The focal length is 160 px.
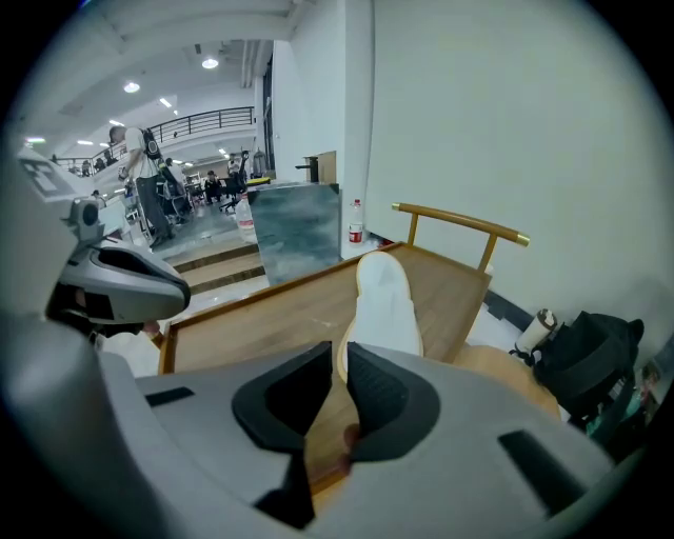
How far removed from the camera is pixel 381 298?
9.36 inches

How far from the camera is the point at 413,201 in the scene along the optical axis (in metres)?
0.71

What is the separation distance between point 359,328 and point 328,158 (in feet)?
3.59

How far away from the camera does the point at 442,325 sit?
22.5 centimetres

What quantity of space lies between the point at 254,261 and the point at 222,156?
225.99 inches

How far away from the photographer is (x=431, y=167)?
0.58m

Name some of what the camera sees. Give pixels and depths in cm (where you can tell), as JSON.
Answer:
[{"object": "rail handle", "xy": [464, 221], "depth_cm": 33.5}, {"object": "slipper", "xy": [381, 306], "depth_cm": 22.5}, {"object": "black bag", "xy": [585, 359]}]

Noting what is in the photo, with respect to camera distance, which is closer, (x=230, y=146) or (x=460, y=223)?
(x=460, y=223)

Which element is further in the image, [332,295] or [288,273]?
[288,273]

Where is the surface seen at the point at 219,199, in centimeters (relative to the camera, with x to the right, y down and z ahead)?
(-366.0, -190.3, 390.9)

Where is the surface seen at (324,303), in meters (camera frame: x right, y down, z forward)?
(-0.029, 0.076, 0.284)

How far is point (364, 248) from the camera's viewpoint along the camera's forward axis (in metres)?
1.07

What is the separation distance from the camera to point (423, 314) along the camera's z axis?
252 mm

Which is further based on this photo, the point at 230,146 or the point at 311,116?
the point at 230,146

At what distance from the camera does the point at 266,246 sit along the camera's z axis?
2.742ft

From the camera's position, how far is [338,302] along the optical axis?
287mm

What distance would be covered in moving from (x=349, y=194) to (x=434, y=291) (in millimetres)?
802

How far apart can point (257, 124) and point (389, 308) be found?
22.586ft
